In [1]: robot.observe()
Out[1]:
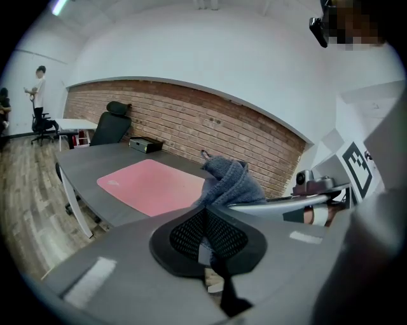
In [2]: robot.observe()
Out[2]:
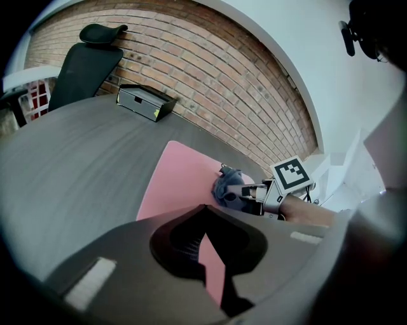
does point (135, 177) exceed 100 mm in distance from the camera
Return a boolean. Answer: True
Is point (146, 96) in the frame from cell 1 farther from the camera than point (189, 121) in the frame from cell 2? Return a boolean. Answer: True
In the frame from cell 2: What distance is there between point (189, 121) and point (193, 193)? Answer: 510 mm
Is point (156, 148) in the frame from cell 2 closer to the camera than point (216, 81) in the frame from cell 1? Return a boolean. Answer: True
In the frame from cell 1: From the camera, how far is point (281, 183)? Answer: 948 mm
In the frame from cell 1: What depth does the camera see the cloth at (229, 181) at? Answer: 95 mm
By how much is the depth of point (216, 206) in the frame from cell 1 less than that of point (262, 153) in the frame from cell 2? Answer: 692 mm
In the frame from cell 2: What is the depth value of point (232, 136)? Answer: 680 mm
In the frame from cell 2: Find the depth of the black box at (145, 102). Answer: 292 mm
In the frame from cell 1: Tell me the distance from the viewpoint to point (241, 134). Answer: 874 mm
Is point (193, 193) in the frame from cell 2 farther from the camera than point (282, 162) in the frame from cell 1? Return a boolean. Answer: False
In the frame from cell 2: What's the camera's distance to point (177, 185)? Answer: 199 mm
